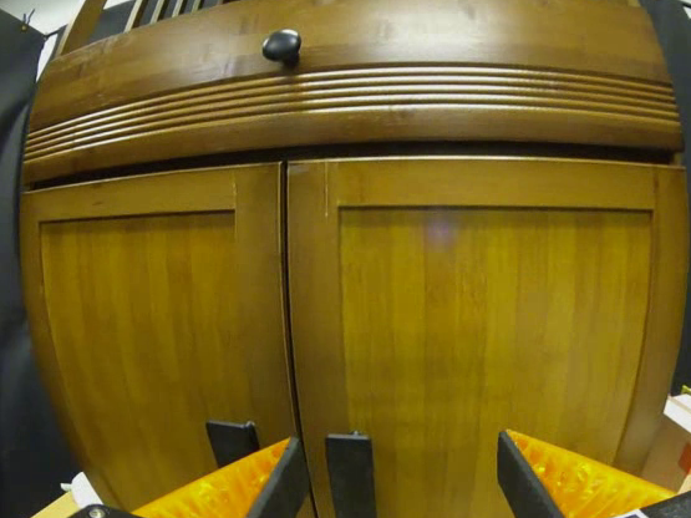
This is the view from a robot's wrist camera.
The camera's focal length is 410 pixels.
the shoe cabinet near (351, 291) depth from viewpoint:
23.4 cm.
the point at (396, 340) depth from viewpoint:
23.2 cm.
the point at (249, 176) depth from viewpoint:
23.4 cm.
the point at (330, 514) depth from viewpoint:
25.2 cm.
